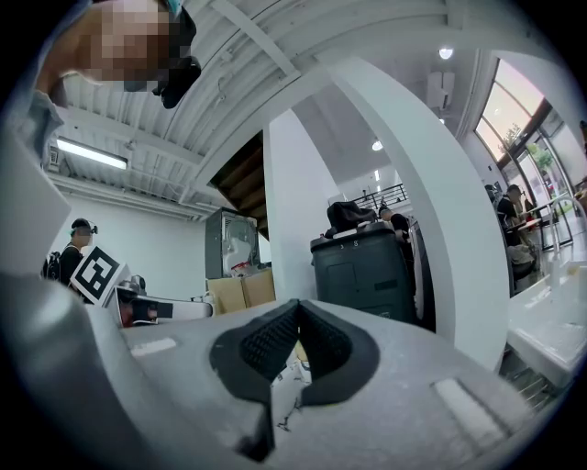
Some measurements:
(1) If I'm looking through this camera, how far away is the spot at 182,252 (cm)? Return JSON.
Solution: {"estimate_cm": 247.4}
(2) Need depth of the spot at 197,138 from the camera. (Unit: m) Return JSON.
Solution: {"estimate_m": 1.424}
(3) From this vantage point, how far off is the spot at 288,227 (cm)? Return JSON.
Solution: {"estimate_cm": 105.6}
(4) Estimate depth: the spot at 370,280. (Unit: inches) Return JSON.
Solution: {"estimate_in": 25.7}
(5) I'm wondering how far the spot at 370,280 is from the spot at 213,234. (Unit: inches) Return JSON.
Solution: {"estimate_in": 68.2}
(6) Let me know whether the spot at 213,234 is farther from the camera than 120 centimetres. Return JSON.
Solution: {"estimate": true}
